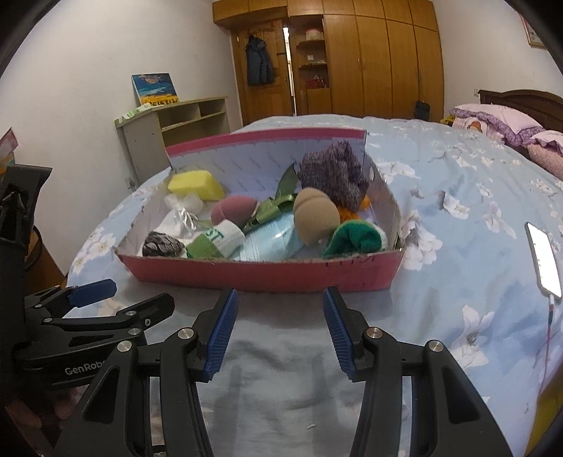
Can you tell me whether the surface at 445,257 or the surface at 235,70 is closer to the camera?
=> the surface at 445,257
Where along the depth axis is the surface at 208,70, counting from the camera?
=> about 2.03m
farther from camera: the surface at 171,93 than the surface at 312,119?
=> yes
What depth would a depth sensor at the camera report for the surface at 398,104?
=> about 2.16m
